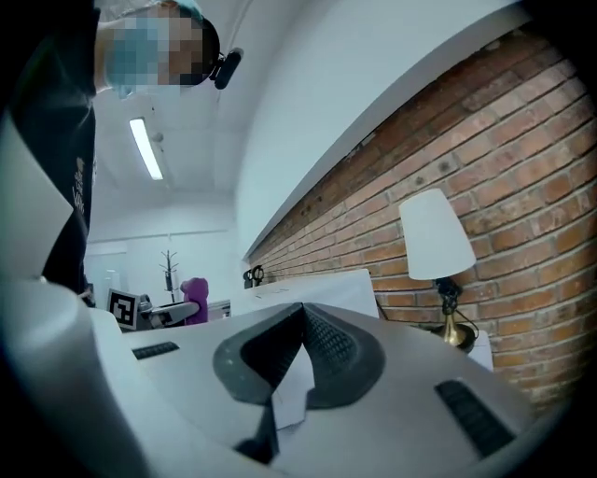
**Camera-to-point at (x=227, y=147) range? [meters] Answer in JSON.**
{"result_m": 1.92}

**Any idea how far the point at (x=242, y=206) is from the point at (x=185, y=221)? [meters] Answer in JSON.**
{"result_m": 1.52}

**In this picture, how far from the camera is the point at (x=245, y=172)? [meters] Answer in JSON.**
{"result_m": 1.73}

